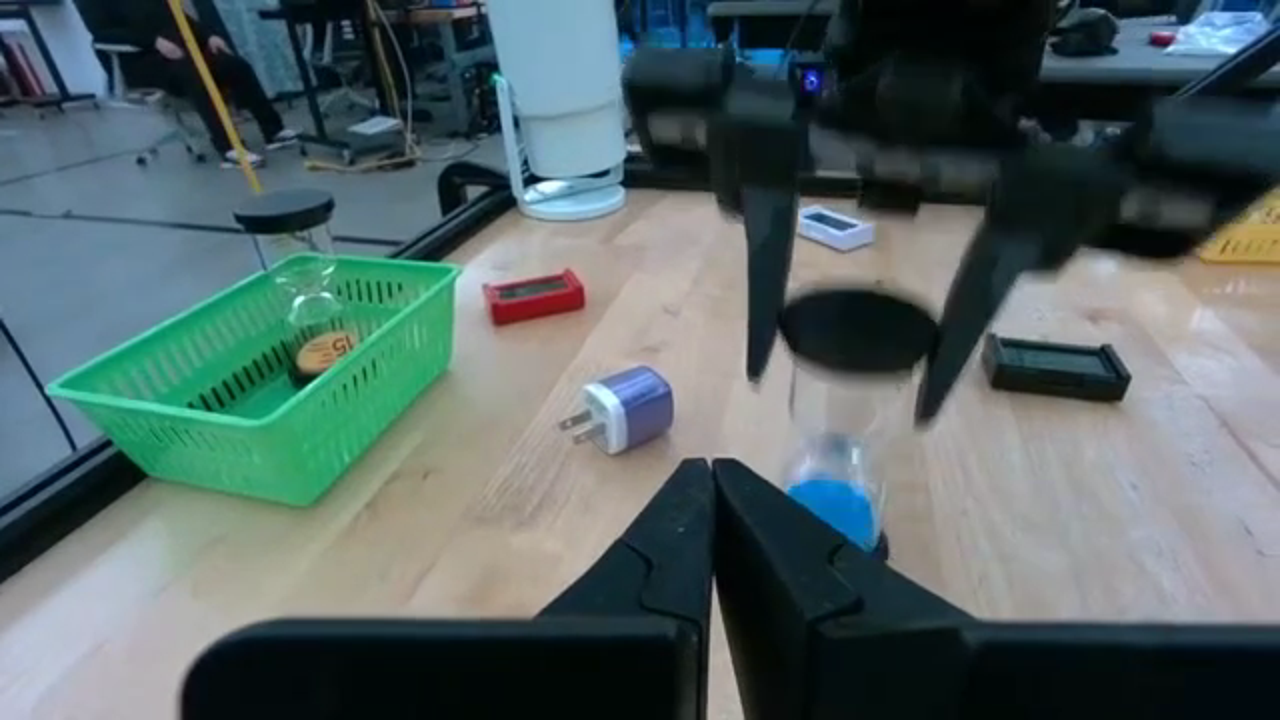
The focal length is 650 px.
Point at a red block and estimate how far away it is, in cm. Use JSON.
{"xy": [535, 297], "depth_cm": 41.9}
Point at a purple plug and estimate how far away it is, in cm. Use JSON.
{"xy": [629, 407], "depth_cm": 29.1}
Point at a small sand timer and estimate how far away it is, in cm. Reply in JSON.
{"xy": [841, 409], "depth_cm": 18.6}
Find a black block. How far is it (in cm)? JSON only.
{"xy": [1057, 369], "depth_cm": 32.9}
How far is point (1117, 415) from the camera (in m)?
0.32
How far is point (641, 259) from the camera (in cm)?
50.1
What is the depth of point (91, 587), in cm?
24.5
